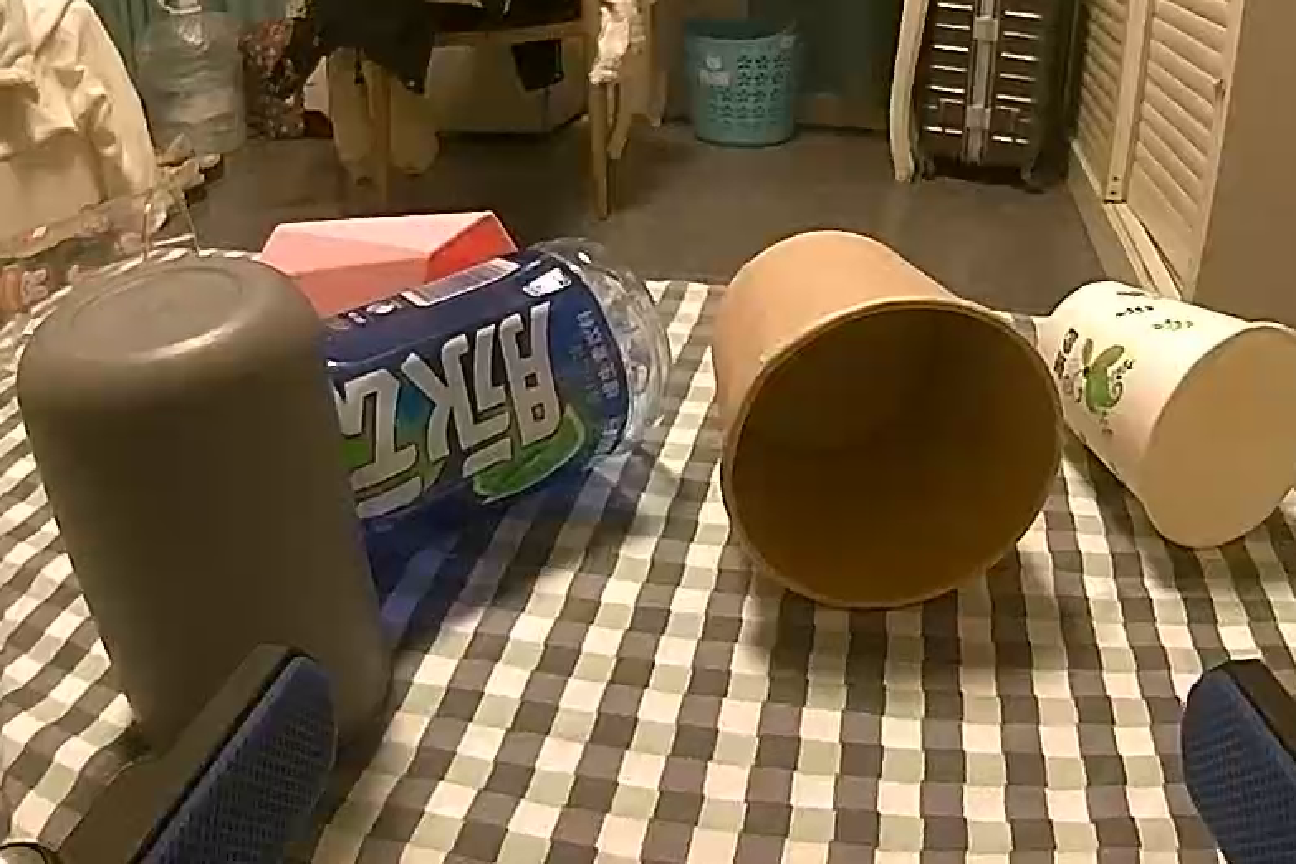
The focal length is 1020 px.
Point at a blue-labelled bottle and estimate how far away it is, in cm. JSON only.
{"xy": [482, 383], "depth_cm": 25.9}
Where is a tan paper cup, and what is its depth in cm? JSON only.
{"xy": [896, 436], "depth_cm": 31.3}
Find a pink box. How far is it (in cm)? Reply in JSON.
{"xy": [345, 264], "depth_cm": 33.1}
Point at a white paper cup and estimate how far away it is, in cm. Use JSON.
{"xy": [1199, 406], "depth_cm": 26.7}
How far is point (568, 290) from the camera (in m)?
0.281
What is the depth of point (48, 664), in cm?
21.3
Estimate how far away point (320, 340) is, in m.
0.189
